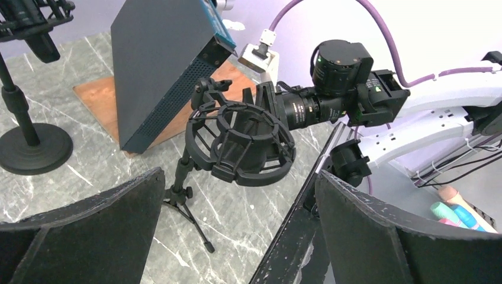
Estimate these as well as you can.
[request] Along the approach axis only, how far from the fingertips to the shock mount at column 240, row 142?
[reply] 1.6 inches.
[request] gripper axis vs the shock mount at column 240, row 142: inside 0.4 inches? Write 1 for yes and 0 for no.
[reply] 0
